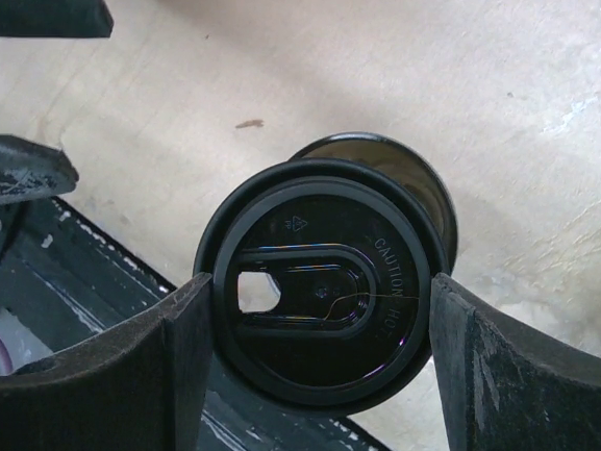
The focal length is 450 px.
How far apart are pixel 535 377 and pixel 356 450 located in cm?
25.6

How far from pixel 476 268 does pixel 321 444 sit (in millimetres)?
158

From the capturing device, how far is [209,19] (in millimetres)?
323

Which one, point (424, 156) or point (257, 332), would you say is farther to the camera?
point (424, 156)

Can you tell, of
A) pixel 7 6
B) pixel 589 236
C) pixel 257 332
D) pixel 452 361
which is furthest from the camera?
pixel 589 236

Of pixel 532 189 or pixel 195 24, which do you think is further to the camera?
pixel 195 24

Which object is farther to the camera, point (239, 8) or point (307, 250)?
point (239, 8)

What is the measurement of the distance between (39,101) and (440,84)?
0.33 m

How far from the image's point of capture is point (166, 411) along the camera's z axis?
0.10m

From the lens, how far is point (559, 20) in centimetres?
24.0

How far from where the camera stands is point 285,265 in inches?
5.77

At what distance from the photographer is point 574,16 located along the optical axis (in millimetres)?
237

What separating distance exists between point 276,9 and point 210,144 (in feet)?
0.33

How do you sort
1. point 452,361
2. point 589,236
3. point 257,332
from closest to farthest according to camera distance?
point 452,361, point 257,332, point 589,236

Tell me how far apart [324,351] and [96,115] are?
30.7 centimetres

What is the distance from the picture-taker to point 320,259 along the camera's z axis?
14.5cm

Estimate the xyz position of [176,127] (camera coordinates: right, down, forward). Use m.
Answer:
(-0.090, -0.071, 0.338)

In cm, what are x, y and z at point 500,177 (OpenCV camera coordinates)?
(11.6, -2.8, 25.5)

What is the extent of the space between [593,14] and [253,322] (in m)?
0.24

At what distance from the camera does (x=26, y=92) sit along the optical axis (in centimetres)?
39.4

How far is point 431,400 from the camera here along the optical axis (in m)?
0.28

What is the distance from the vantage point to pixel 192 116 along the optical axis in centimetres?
33.3

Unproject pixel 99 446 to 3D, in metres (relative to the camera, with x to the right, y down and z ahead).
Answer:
(-0.032, 0.035, 0.072)
